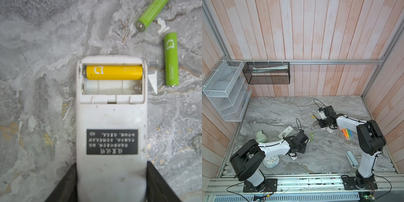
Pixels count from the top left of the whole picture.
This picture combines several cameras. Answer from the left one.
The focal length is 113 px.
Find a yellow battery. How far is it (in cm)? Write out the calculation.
Location: (114, 71)
Edge pixels: (85, 72), (142, 72)
Size in the image = 142 - 85 = 57 px
Physical size ≈ 4.3 cm
Depth = focal length × physical size / size in the image = 113 × 4.3 / 57 = 8.5 cm
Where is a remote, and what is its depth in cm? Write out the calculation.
Location: (111, 118)
Edge pixels: (76, 128), (147, 128)
Size in the image = 147 - 76 = 71 px
Physical size ≈ 5.2 cm
Depth = focal length × physical size / size in the image = 113 × 5.2 / 71 = 8.3 cm
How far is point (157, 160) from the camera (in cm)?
10.9
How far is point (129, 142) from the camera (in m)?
0.082
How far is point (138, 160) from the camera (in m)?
0.082
